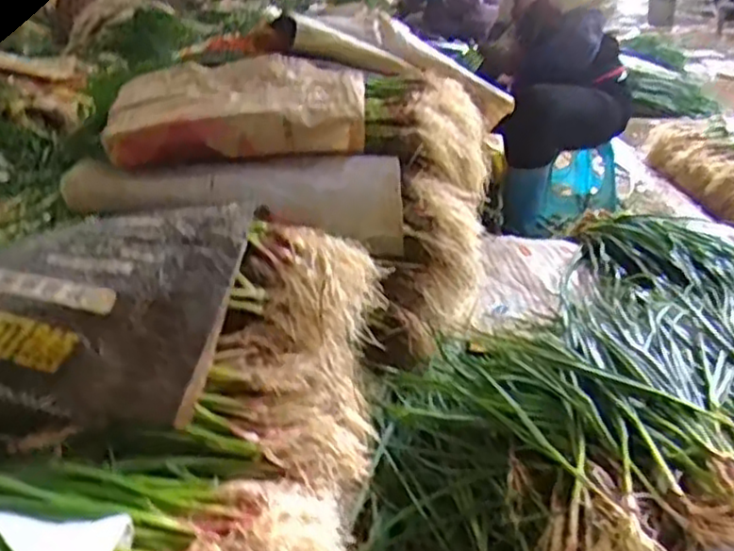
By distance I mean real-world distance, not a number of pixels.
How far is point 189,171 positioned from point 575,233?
1.106m

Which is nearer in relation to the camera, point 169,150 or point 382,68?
point 169,150

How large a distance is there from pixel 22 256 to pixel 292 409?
1.462 feet

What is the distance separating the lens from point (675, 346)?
99.0 centimetres

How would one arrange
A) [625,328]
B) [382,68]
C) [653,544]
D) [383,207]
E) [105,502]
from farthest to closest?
[382,68]
[383,207]
[625,328]
[105,502]
[653,544]

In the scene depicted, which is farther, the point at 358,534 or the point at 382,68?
the point at 382,68

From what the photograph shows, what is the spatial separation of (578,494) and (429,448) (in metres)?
0.252

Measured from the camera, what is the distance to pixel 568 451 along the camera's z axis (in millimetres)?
827

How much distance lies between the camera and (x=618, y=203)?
7.942 ft

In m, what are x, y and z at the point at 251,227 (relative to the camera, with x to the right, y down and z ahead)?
(-0.165, -0.068, 1.001)

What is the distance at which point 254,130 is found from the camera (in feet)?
3.784

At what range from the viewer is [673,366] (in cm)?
91.2

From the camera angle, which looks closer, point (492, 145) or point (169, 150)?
point (169, 150)

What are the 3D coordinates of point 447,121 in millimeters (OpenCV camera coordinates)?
(135, -258, 1177)

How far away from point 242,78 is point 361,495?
717 millimetres

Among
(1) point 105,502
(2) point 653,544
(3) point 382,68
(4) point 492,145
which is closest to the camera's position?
(2) point 653,544

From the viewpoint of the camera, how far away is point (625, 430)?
0.786 metres

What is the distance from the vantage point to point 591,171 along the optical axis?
2573 mm

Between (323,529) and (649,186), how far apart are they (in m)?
2.192

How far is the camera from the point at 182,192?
3.704 feet

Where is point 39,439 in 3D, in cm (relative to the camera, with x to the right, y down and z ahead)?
(-40.2, 20.1, 86.2)

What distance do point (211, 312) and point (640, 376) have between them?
0.536 metres

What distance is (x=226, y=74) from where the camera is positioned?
1212mm
